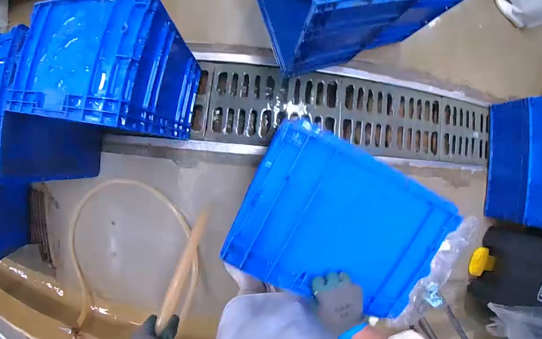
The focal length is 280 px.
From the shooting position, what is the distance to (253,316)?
621 millimetres

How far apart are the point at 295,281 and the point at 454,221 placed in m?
0.32

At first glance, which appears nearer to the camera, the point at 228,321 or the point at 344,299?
the point at 344,299

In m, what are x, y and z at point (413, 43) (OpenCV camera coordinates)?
(0.603, -0.552, 0.999)

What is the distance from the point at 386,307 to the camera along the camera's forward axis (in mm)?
471

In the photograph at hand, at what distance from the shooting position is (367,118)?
103.9cm

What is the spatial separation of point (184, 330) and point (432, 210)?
1.03 metres

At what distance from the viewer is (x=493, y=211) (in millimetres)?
1005

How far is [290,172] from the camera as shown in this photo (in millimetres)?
426

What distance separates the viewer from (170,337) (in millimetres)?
405

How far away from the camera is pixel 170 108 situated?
729 mm

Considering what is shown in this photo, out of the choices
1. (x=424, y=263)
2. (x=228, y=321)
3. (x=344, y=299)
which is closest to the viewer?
(x=344, y=299)

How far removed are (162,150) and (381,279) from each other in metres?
0.85

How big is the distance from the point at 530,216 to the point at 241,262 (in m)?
1.14

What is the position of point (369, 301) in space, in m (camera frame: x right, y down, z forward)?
(0.182, 0.262, 0.473)

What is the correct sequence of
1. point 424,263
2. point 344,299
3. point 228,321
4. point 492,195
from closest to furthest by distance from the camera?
point 344,299 < point 424,263 < point 228,321 < point 492,195

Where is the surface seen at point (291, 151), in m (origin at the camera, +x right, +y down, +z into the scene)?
(0.031, -0.027, 0.424)

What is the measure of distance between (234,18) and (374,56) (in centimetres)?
58.1

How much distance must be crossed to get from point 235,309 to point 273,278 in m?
0.30

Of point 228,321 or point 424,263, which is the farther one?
point 228,321

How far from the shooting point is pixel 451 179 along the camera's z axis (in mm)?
1054

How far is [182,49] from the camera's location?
69.3 cm
